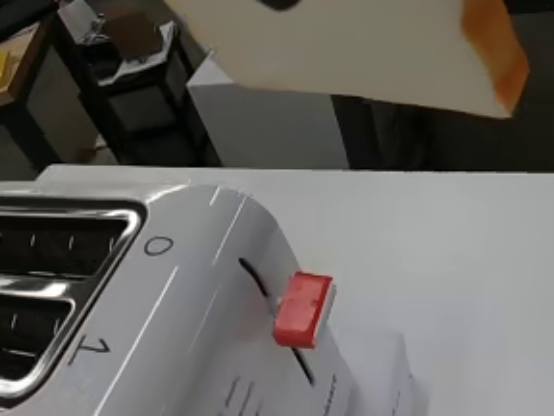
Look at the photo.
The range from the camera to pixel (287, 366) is 28.4cm.
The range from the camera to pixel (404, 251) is 50.6cm.
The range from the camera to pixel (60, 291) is 25.3cm.
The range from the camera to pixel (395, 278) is 49.0cm.
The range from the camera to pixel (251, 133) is 164.1cm.
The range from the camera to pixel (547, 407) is 37.8cm.
